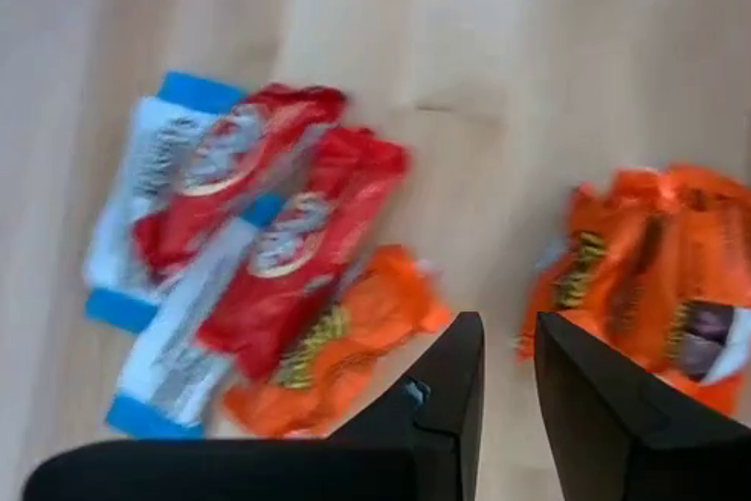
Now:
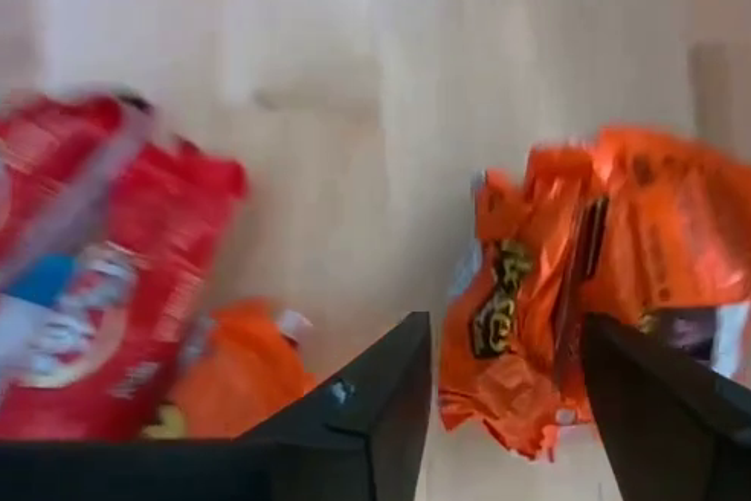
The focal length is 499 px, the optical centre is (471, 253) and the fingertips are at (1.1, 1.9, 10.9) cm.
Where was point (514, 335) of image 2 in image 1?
[583, 299]
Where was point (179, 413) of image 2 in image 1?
[345, 310]
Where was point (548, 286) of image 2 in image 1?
[611, 271]
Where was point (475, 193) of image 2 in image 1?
[568, 197]
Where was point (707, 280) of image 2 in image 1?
[733, 288]
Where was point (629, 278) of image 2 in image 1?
[673, 276]
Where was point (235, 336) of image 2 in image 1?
[384, 268]
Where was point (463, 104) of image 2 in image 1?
[568, 131]
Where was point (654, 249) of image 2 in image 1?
[695, 259]
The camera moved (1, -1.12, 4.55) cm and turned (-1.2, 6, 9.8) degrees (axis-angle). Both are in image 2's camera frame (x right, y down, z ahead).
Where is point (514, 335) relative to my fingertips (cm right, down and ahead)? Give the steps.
In image 1: (583, 299)
Lens distortion: small
Without the rotation = (583, 299) rotated by (1.2, -6, -9.8) degrees = (534, 273)
Shift in y = 273 - 335 = -62 px
Pixels from centre = 273 - 253 = 20 px
Depth = (focal length × move down - pixels from centre × move ahead) / shift = (499 × (-1.12) - 20 × 4.55) / (-62) = (-558.88 - 91) / (-62) = -649.88 / (-62) = 10.5 cm
Right of the camera = (x - centre x) × depth / focal length = (514 - 471) × 10.5 / 499 = 0.9 cm
Down from the camera = (y - centre y) × depth / focal length = (335 - 253) × 10.5 / 499 = 1.7 cm
Offset = (right, down, depth) - fingertips = (0.9, 1.7, 10.5) - (1.1, 1.9, 10.9) = (-0.2, -0.2, -0.4) cm
Would the fingertips close on that exact spot? yes
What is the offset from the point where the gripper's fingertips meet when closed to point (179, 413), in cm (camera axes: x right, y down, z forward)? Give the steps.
In image 1: (345, 310)
Lens distortion: small
Without the rotation = (345, 310) rotated by (1.2, -6, -9.8) degrees = (300, 327)
Shift in x = 300 - 179 = 121 px
Pixels from centre = 300 - 471 = -171 px
Depth = (focal length × move right - pixels from centre × move ahead) / shift = (499 × 1 - (-171) × 4.55) / 121 = (499 - (-778.05)) / 121 = 1277.05 / 121 = 10.6 cm
Right of the camera = (x - centre x) × depth / focal length = (179 - 471) × 10.6 / 499 = -6.2 cm
Down from the camera = (y - centre y) × depth / focal length = (413 - 253) × 10.6 / 499 = 3.4 cm
Offset = (right, down, depth) - fingertips = (-6.2, 3.4, 10.6) - (1.1, 1.9, 10.9) = (-7.3, 1.5, -0.3) cm
Would the fingertips close on that exact spot? no
